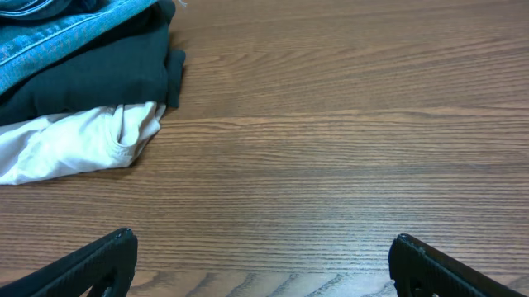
The vertical direction in the image that takes the gripper toward the black fabric at [126, 71] is up.
From the camera's view, the black fabric at [126, 71] is located, with respect to the hand, on the left.
the on-screen vertical direction for getting the black fabric at [126, 71] to the white cloth at [59, 144] is down
